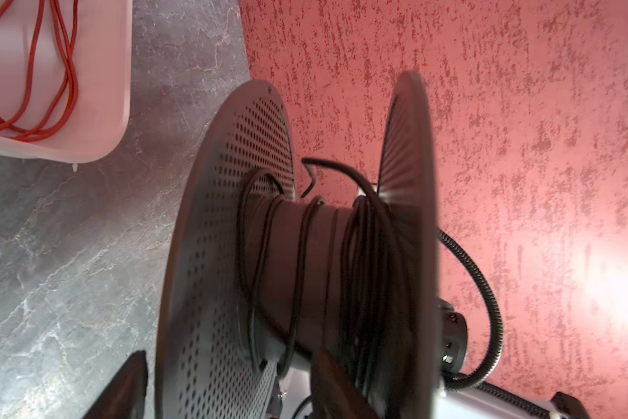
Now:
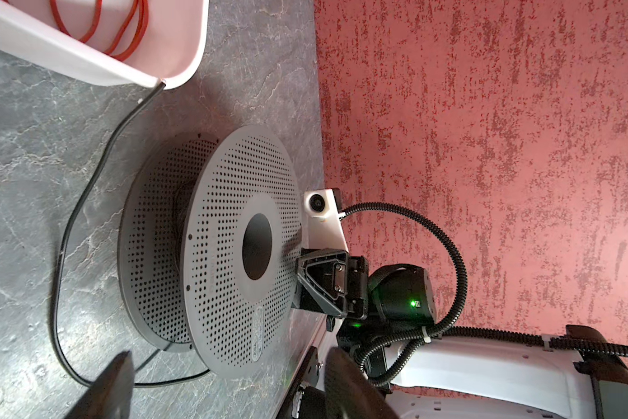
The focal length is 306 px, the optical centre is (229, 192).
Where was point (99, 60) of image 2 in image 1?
[15, 147]
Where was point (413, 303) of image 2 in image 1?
moved
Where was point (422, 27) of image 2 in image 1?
[341, 73]
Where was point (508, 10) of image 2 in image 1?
[406, 59]
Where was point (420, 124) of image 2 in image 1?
[350, 155]
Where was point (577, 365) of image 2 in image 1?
moved
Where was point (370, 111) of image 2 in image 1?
[306, 146]
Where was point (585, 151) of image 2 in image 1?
[480, 172]
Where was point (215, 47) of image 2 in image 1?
[150, 106]
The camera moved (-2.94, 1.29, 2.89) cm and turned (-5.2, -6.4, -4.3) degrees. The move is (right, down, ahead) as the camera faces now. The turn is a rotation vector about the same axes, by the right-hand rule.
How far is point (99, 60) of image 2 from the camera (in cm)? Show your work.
Same point in image 1: (15, 147)
Lens distortion: small, but non-square pixels can throw off triangulation
Depth: about 14.1 cm
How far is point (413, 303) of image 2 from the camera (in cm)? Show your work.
Same point in image 1: it moved, so can't triangulate
Depth: about 35.3 cm
